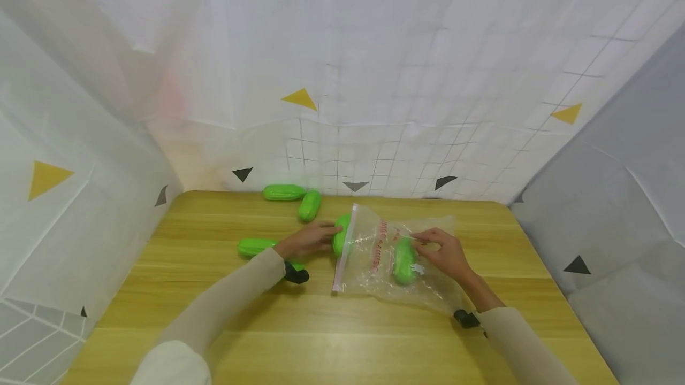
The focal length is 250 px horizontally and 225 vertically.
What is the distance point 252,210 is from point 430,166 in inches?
20.59

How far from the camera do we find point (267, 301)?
1.825 feet

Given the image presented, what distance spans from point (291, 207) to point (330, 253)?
212mm

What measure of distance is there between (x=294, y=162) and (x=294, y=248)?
0.27 m

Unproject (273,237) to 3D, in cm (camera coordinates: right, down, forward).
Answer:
(-16.6, 12.7, 68.1)

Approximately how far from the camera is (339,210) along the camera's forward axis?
745 mm

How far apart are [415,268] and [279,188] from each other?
43.3cm

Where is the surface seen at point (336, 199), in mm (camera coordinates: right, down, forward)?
(5, 18, 775)

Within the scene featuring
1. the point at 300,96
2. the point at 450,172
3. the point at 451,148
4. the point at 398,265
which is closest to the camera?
the point at 300,96

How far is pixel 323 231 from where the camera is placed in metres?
0.57

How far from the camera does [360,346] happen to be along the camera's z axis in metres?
0.50

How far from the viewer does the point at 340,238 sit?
1.891 ft

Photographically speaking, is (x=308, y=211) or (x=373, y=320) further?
(x=308, y=211)

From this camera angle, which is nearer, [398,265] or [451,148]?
[398,265]

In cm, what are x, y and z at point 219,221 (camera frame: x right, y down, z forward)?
(-32.4, 8.3, 71.1)

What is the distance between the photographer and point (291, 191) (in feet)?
2.45

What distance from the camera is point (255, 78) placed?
474 millimetres

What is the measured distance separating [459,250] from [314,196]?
0.39 metres

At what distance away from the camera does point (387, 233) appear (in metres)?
0.59

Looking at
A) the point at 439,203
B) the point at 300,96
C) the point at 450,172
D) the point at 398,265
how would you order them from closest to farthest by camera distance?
the point at 300,96, the point at 398,265, the point at 450,172, the point at 439,203

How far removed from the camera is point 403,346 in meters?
0.50

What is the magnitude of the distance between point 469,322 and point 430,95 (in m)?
0.51

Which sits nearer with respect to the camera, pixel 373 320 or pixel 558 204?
pixel 373 320
